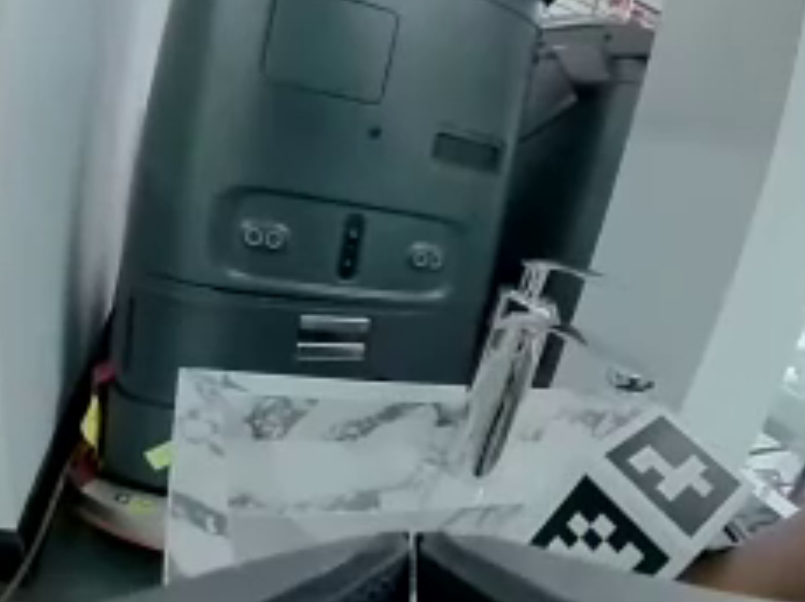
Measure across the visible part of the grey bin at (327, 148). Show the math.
Real span ≈ 51.3 cm
Opposite edges: (140, 147), (504, 195)
Apparent span = sqrt((504 - 140)^2 + (195 - 147)^2) = 367 px
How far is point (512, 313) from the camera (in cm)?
37.0
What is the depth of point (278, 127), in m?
0.62
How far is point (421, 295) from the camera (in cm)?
77.1
